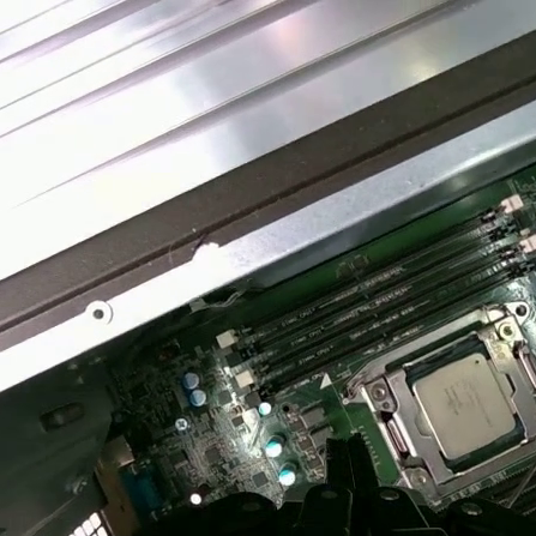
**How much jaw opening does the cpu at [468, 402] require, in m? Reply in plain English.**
To fit around the cpu at [468, 402], the fingers should spread 0.037 m.

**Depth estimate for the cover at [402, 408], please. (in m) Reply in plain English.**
In camera coordinates, the cover at [402, 408] has a depth of 0.227 m.

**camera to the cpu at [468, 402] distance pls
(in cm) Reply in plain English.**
The range from the camera to the cpu at [468, 402] is 22.6 cm.

